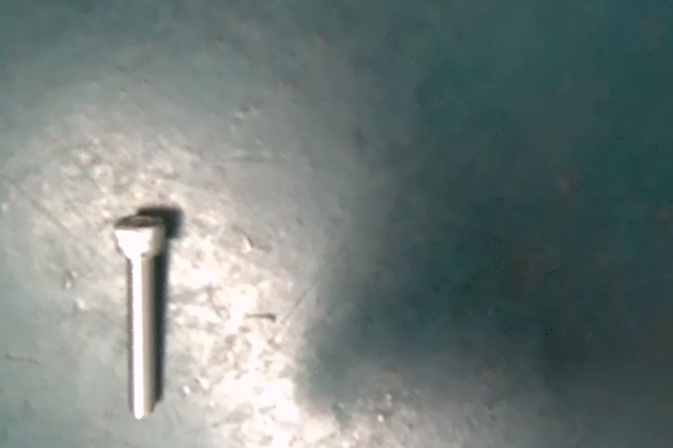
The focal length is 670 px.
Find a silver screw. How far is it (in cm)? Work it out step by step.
Position in the image: (137, 230)
Edge pixels: (141, 214), (141, 418)
Apparent size = 418 - 214 = 204 px
Actual size ≈ 3.7 cm
Depth = focal length × actual size / apparent size = 670 × 3.7 / 204 = 12.2 cm
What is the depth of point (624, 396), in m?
0.12
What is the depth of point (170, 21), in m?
0.12
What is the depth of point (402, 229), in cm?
12.1
